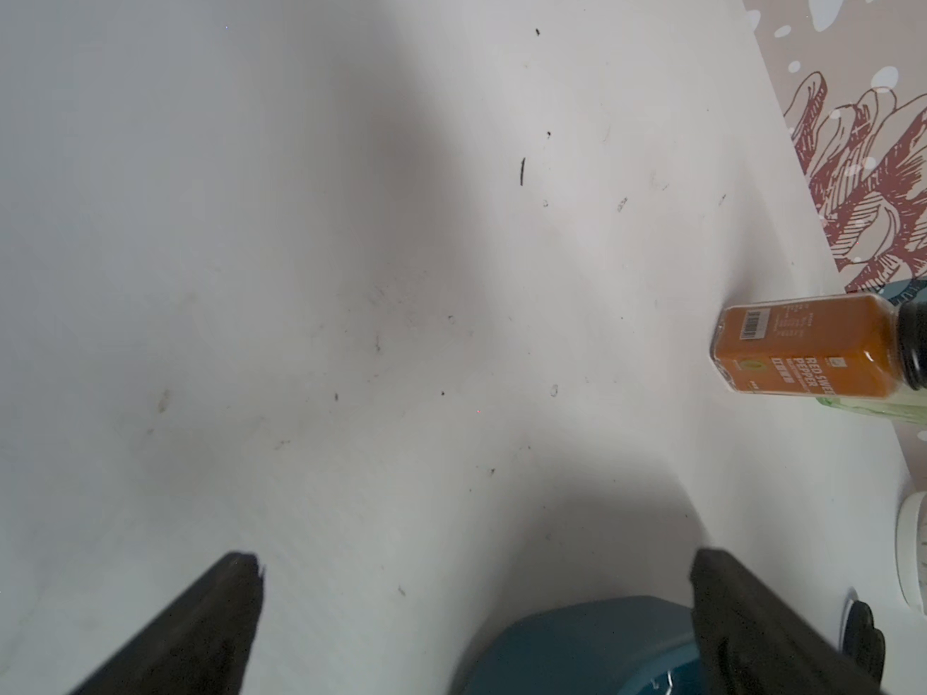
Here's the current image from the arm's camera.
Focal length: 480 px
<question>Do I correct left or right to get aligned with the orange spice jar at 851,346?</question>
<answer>right</answer>
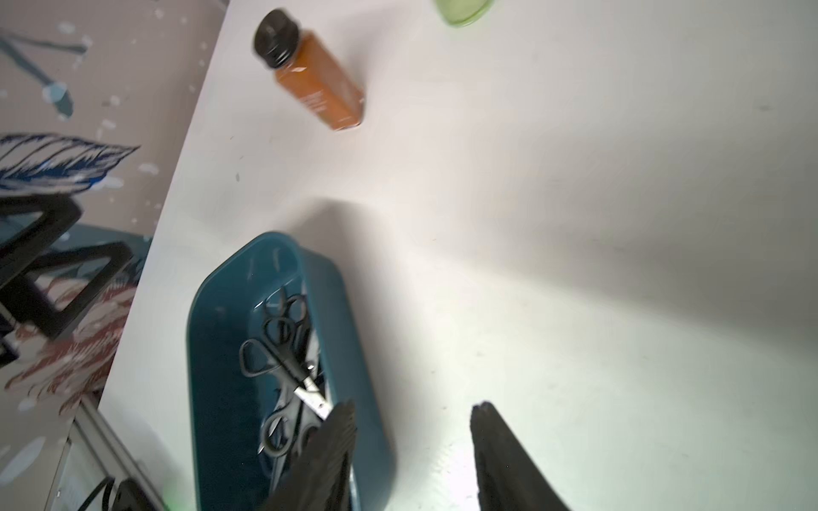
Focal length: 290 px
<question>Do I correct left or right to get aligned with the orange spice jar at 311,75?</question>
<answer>left</answer>
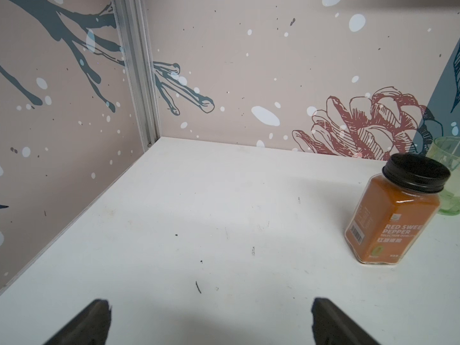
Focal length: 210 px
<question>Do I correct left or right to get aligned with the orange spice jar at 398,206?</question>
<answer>right</answer>
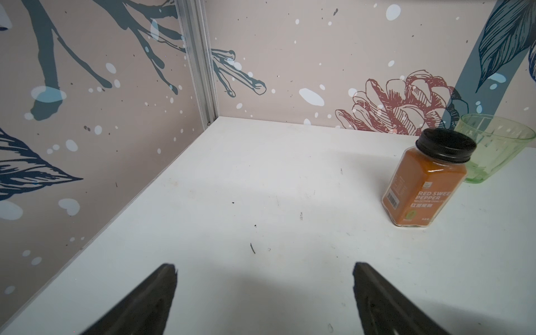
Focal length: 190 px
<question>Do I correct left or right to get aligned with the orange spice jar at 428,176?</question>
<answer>right</answer>
